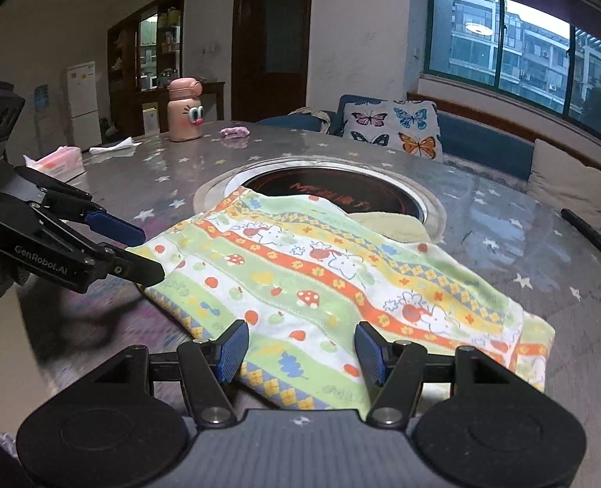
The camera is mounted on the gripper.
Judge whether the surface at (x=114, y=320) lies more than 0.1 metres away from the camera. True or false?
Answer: true
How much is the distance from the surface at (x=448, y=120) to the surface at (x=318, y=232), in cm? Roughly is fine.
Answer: 178 centimetres
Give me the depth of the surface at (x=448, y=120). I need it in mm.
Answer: 1541 millimetres
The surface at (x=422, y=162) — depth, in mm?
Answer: 543 millimetres
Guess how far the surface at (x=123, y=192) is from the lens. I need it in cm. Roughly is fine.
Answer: 35 centimetres
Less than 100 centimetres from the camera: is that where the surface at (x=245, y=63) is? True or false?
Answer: false
